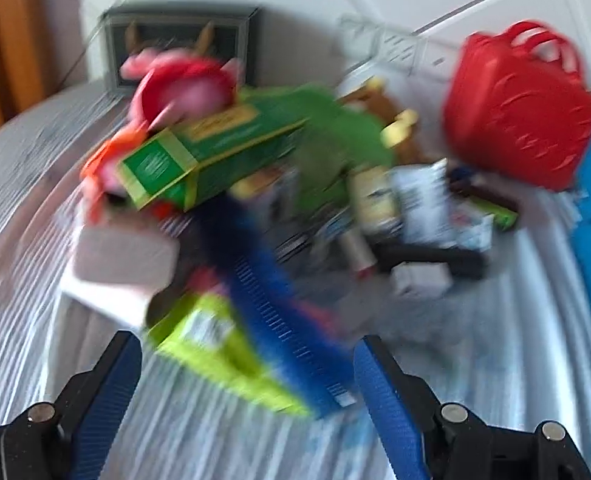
[request] Check whether the camera can see a long green box. Write 1 for yes and 0 for no.
[reply] 1
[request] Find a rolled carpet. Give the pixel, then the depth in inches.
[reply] I don't see a rolled carpet.
[request] What is the distance between the camera and the dark blue strip @ [282, 317]? No need to be exact.
[reply] It's roughly 12 inches from the lens.
[request] Calculate the distance from pixel [382, 379] to pixel [46, 411]. No need to be exact.
[reply] About 3 inches, straight-line.
